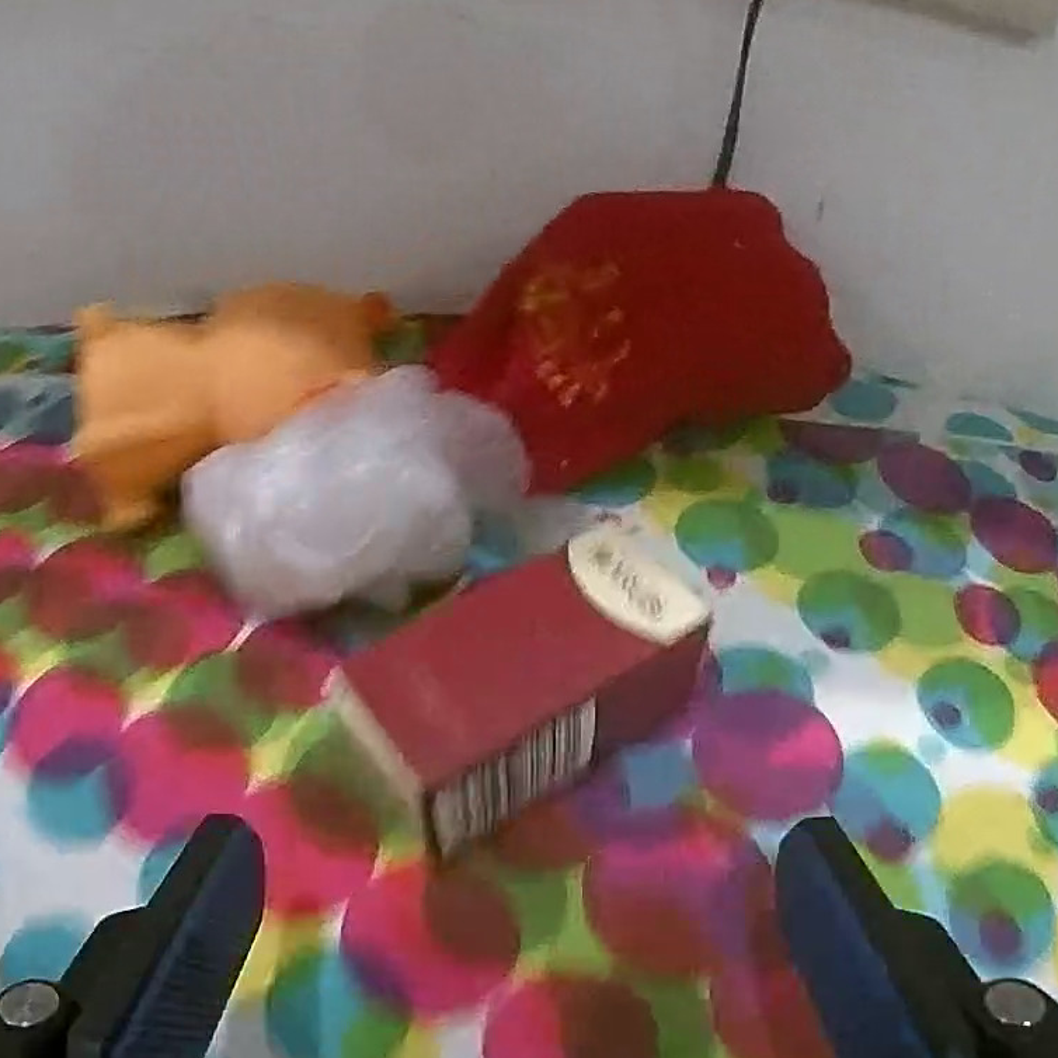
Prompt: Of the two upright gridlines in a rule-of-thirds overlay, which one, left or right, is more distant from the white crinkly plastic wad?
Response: right

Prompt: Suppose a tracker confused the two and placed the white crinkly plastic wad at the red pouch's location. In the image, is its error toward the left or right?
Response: right

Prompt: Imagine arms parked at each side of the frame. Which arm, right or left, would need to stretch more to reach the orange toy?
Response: right

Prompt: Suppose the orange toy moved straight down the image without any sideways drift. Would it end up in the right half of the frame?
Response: no

